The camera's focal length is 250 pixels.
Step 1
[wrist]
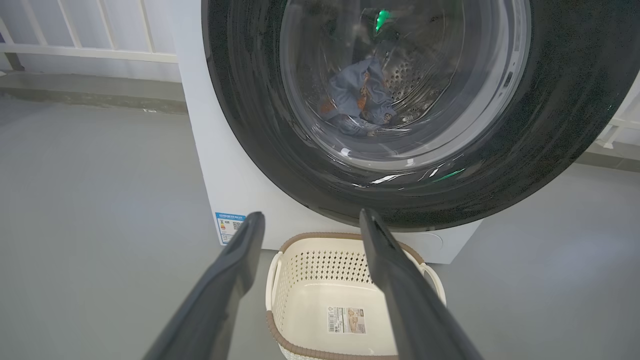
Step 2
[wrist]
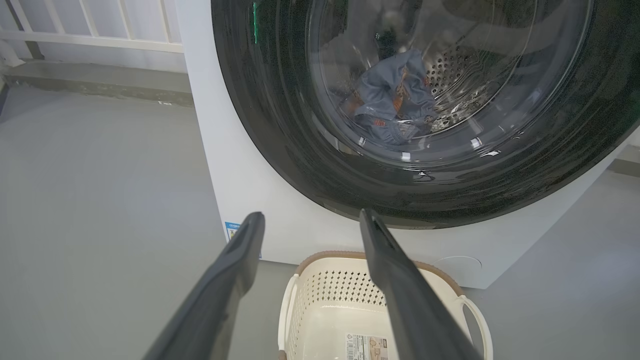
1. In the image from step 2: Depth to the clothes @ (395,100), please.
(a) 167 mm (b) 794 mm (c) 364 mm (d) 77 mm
c
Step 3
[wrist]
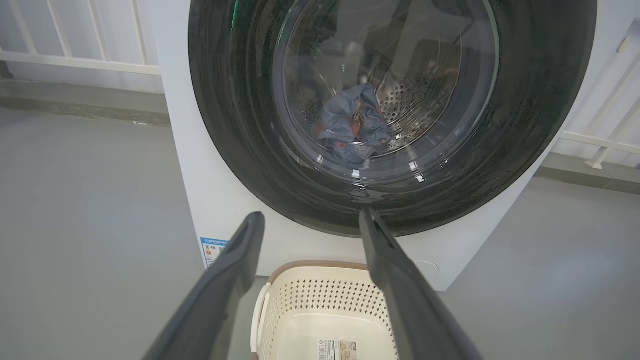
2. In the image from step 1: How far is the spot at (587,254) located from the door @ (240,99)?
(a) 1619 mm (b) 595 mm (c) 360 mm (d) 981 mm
d
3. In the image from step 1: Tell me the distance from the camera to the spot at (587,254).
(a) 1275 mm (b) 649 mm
b
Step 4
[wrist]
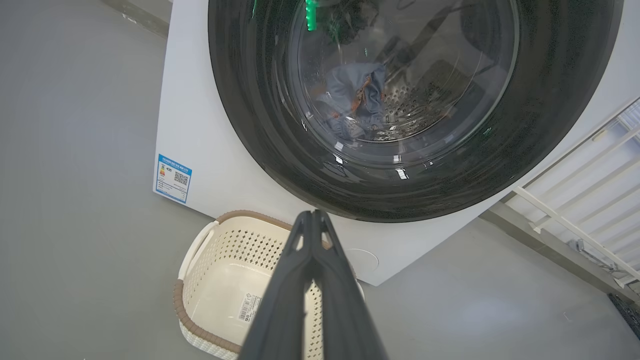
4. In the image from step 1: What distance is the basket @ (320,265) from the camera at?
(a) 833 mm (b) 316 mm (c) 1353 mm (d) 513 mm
d
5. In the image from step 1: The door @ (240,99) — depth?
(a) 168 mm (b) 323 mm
b
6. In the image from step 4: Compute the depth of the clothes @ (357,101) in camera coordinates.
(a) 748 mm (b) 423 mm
b
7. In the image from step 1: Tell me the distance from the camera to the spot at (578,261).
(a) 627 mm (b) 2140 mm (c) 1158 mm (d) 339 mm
a
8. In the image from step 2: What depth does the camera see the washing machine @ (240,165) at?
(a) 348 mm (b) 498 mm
a
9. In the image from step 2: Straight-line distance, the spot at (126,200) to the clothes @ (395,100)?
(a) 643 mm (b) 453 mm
a
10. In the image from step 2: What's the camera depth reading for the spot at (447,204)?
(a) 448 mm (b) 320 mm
b
